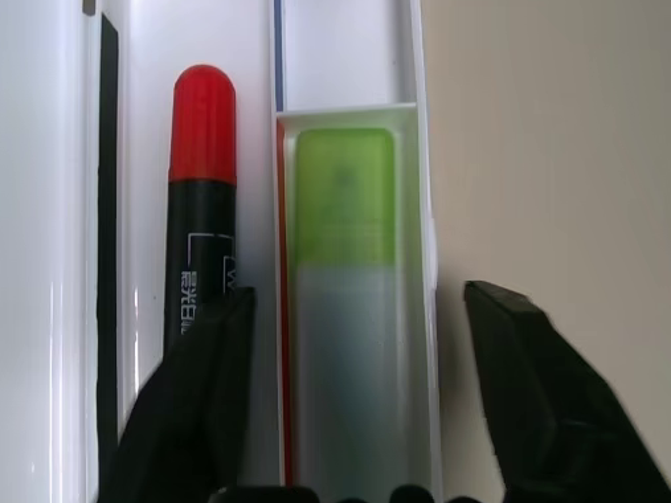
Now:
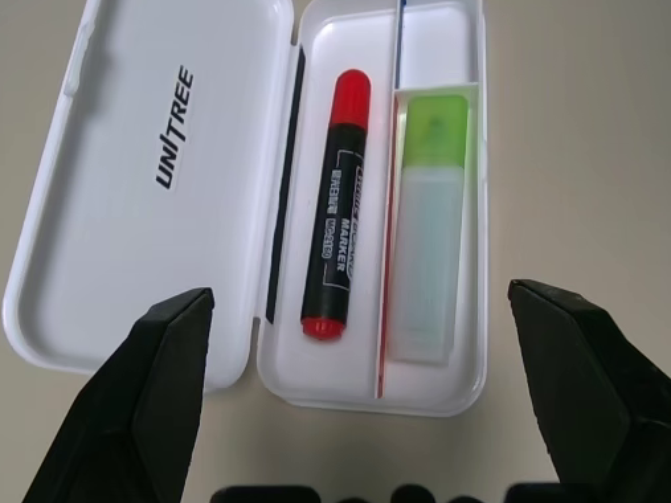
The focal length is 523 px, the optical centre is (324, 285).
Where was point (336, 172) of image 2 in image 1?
[189, 276]
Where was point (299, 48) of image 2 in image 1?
[101, 19]
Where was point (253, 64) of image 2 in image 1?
[14, 63]
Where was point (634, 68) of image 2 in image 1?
[646, 78]
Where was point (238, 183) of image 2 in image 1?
[18, 304]
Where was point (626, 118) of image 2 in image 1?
[631, 168]
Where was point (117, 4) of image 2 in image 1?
out of view
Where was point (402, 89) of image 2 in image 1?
[289, 111]
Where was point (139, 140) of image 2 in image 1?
out of view
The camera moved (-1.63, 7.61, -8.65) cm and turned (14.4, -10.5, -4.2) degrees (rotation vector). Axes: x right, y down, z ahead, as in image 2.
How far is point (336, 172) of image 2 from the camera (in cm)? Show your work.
In image 1: (189, 276)
Lens distortion: small
With the camera's turn undone = (189, 276) rotated by (-14.4, 10.5, 4.2) degrees = (282, 402)
Disparity in y = 402 - 172 = 230 px
Pixels from centre = 402 - 285 = 117 px
Depth = (focal length * move down - pixels from centre * move ahead) / disparity = (523 * 7.61 - 117 * (-8.65)) / 230 = (3980.03 - (-1012.05)) / 230 = 4992.08 / 230 = 21.7 cm
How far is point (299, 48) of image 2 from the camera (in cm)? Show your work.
In image 1: (101, 19)
Lens distortion: small
With the camera's turn undone = (101, 19) rotated by (-14.4, 10.5, 4.2) degrees = (234, 168)
Disparity in y = 168 - 48 = 120 px
Pixels from centre = 168 - 285 = -117 px
Depth = (focal length * move down - pixels from centre * move ahead) / disparity = (523 * 7.61 - (-117) * (-8.65)) / 120 = (3980.03 - 1012.05) / 120 = 2967.98 / 120 = 24.7 cm
